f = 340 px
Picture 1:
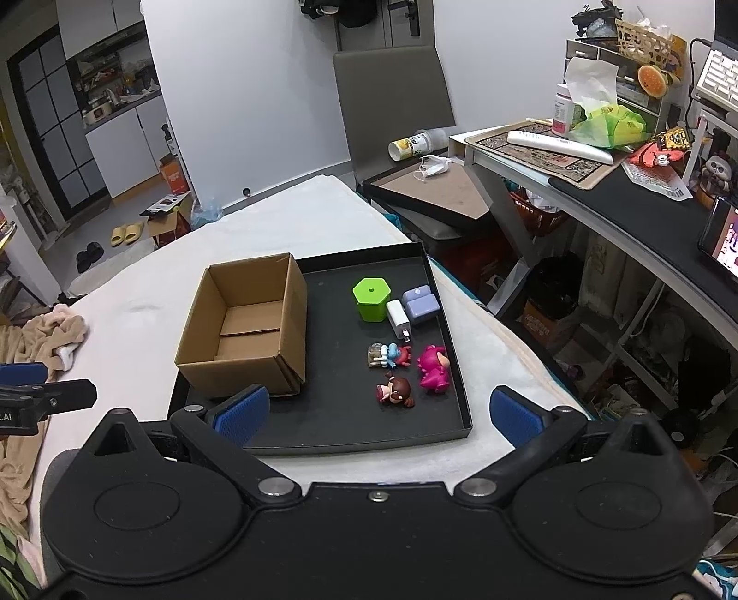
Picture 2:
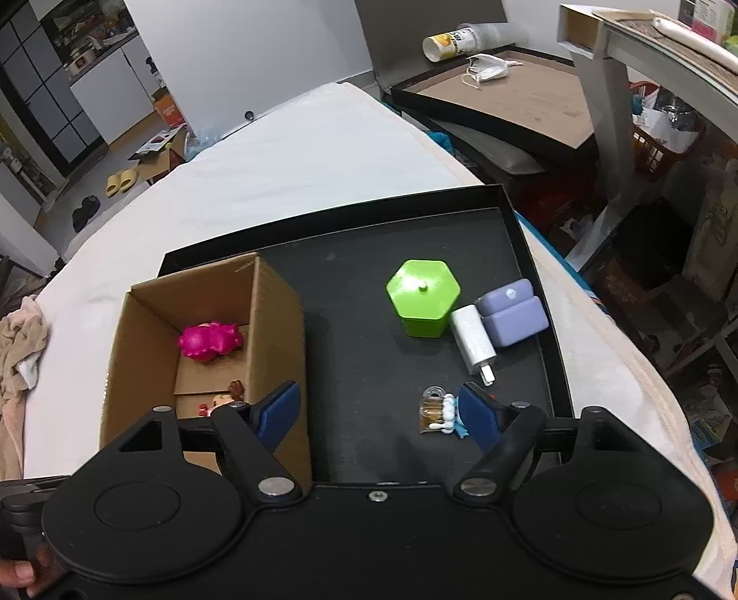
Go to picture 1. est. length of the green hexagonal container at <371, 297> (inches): 3
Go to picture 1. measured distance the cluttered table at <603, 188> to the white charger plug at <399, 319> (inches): 13
